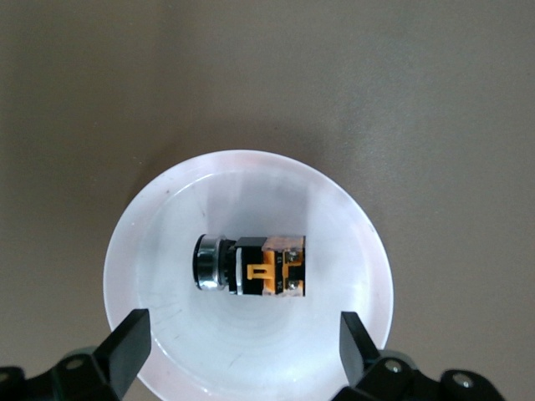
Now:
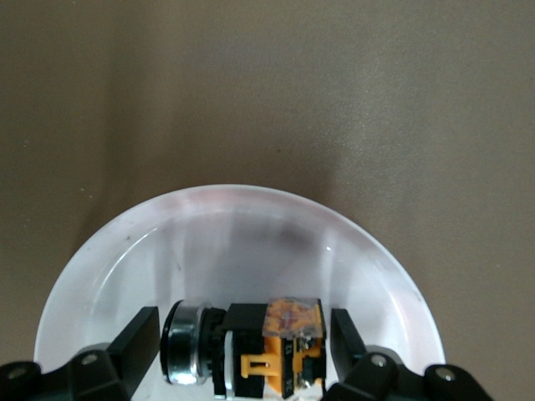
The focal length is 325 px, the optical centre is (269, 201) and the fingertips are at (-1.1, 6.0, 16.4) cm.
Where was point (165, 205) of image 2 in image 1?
[194, 166]
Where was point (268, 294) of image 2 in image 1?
[268, 232]
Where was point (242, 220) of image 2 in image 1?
[249, 178]
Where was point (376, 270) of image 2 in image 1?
[345, 213]
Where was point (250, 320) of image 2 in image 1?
[253, 243]
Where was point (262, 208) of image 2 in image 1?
[264, 169]
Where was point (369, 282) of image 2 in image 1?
[341, 223]
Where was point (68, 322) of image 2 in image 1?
[125, 253]
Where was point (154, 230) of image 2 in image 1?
[186, 186]
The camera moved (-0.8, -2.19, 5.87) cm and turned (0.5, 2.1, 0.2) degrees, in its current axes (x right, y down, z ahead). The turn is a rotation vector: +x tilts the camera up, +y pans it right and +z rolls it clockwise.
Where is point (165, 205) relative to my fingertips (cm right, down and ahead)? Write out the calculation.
In image 1: (194, 166)
Lens distortion: small
With the camera's turn undone = (194, 166) rotated by (-0.5, -2.1, -0.2) degrees = (181, 169)
Shift in y = 169 - 205 = -36 px
Pixels from centre = 169 - 201 = -32 px
Depth = (focal length * move down - pixels from centre * move ahead) / shift = (325 * (-2.19) - (-32) * 5.87) / (-36) = (-711.75 - (-187.84)) / (-36) = -523.91 / (-36) = 14.6 cm
Right of the camera = (x - centre x) * depth / focal length = (165 - 269) * 14.6 / 325 = -4.7 cm
Down from the camera = (y - centre y) * depth / focal length = (205 - 201) * 14.6 / 325 = 0.2 cm
From the fingertips = (right, down, depth) - fingertips = (-4.7, 0.2, 14.6) - (-1.1, 6.0, 16.4) = (-3.6, -5.8, -1.8) cm
If I closed now, would that point be between the fingertips? no
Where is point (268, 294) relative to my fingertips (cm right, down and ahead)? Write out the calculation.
In image 1: (268, 232)
Lens distortion: small
With the camera's turn undone = (268, 232) rotated by (-0.5, -2.1, -0.2) degrees = (256, 235)
Shift in y = 235 - 294 = -59 px
Pixels from centre = 235 - 201 = 34 px
Depth = (focal length * move down - pixels from centre * move ahead) / shift = (325 * (-2.19) - 34 * 5.87) / (-59) = (-711.75 - 199.58) / (-59) = -911.33 / (-59) = 15.4 cm
Right of the camera = (x - centre x) * depth / focal length = (268 - 269) * 15.4 / 325 = 0.0 cm
Down from the camera = (y - centre y) * depth / focal length = (294 - 201) * 15.4 / 325 = 4.4 cm
From the fingertips = (right, down, depth) - fingertips = (0.0, 4.4, 15.4) - (-1.1, 6.0, 16.4) = (1.1, -1.6, -1.0) cm
If I closed now, would that point be between the fingertips? maybe
